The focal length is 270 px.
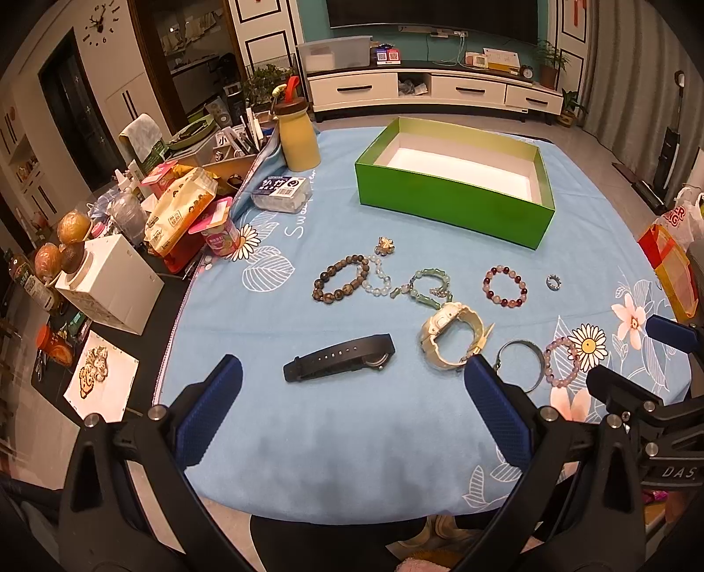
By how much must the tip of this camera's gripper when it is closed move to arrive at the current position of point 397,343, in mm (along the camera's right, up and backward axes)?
(47, -31, -136)

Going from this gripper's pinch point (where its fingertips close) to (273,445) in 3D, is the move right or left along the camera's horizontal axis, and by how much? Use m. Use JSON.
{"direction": "left", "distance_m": 0.075}

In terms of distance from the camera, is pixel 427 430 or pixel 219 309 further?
pixel 219 309

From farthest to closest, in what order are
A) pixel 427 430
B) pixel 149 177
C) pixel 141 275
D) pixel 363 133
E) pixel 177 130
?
pixel 177 130 → pixel 363 133 → pixel 149 177 → pixel 141 275 → pixel 427 430

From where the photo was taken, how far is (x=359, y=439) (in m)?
0.213

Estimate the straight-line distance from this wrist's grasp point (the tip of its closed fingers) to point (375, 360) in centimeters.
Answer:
12.5

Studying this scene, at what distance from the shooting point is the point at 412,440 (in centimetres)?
20.6

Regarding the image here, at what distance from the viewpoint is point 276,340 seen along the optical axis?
0.282 metres

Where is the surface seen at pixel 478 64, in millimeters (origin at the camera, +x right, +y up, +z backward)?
(969, 1645, -1409)

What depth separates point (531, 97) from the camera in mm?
1389

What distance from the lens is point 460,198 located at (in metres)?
0.315

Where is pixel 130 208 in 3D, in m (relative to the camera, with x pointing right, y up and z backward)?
(-0.427, 0.135, -0.378)

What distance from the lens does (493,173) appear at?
0.425 m

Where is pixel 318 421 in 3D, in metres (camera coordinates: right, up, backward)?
(-0.031, -0.133, -0.226)

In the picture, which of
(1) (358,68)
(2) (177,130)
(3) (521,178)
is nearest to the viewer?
(3) (521,178)

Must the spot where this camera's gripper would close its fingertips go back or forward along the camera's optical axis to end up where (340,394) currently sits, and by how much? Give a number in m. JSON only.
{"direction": "forward", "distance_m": 0.110}

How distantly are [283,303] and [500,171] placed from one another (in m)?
0.445

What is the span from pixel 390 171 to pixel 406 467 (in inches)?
13.19

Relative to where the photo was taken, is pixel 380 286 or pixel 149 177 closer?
pixel 380 286

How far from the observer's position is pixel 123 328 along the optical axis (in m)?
0.297

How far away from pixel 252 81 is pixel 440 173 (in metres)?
1.815

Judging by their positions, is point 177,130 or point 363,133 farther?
point 177,130

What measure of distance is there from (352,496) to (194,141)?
0.648 meters

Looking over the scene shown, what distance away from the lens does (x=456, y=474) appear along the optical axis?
17.9 cm

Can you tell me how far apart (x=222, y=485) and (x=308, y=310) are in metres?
0.220

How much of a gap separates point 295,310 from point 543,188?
0.389 m

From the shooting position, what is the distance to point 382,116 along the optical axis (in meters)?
1.691
